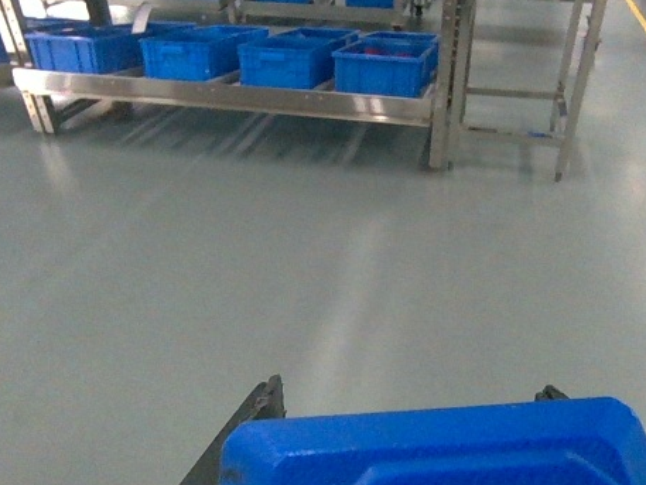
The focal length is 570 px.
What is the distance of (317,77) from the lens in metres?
2.41

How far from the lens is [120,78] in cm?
252.5

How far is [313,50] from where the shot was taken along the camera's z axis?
234.3 centimetres

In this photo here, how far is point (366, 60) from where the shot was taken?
2230mm

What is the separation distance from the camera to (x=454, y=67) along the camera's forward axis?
7.733 ft

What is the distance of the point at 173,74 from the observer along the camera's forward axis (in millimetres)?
2534

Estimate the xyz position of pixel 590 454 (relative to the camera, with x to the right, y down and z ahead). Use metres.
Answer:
(0.029, 0.023, 0.059)

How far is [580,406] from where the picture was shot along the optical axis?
63mm

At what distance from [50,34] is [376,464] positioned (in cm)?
292.1

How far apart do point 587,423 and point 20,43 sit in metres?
3.09

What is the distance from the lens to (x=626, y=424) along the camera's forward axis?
2.45 inches

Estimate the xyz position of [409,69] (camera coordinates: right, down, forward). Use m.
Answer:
(0.328, -0.652, 2.201)

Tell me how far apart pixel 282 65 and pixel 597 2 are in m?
1.19

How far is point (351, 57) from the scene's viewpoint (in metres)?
2.25

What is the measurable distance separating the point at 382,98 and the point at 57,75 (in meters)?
1.43

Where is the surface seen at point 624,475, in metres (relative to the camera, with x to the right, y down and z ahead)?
(0.032, 0.025, 0.057)
